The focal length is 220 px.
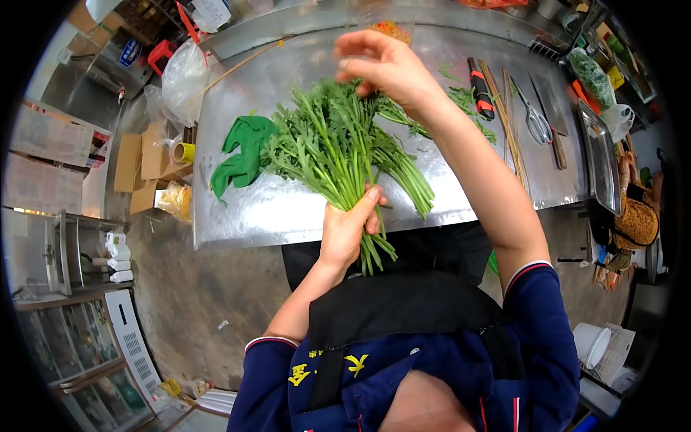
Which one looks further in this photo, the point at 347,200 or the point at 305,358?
the point at 347,200

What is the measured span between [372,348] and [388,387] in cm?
6.3

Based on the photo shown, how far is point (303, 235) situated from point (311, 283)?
0.160 m

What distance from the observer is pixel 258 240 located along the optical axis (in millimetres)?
444

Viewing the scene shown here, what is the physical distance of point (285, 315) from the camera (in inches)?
12.34

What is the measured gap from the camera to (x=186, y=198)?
711 mm

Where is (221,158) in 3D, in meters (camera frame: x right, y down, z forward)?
(-0.289, -0.142, 0.471)

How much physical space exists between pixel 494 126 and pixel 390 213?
14.04 inches

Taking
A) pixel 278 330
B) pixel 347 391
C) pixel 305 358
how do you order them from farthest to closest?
pixel 278 330 → pixel 305 358 → pixel 347 391

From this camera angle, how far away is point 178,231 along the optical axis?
1.287m

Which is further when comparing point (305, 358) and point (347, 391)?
point (305, 358)

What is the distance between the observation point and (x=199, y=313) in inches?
47.03

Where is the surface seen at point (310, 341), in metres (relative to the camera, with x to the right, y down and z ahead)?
(-0.033, 0.138, 0.216)

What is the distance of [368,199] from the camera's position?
271mm

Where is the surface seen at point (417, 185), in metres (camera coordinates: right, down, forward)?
(0.147, -0.059, 0.396)

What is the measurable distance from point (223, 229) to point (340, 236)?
1.057 ft

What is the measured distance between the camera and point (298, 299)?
30.2cm

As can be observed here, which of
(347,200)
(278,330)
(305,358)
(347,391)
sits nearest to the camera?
(347,391)

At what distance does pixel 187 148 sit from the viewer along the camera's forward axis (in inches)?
29.87

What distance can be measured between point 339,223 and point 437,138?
14.8 cm

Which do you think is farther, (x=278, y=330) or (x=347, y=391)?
(x=278, y=330)

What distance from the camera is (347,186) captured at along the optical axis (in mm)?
265

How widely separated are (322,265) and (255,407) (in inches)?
7.62
